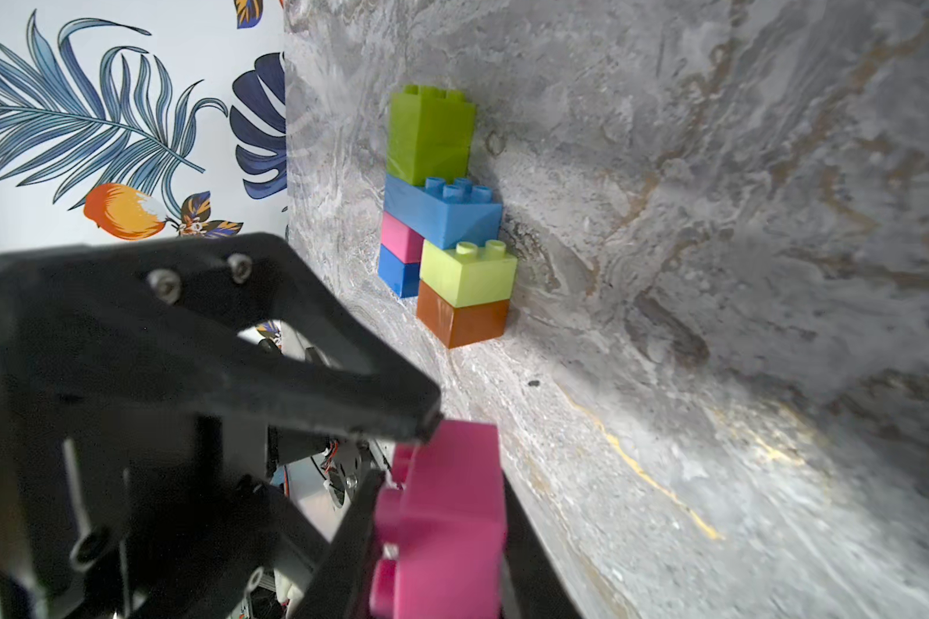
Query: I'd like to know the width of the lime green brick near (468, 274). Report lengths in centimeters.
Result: 2.6 cm.
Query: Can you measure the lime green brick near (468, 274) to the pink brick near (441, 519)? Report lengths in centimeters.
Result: 10.0 cm.
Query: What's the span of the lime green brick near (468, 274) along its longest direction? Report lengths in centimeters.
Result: 4.4 cm.
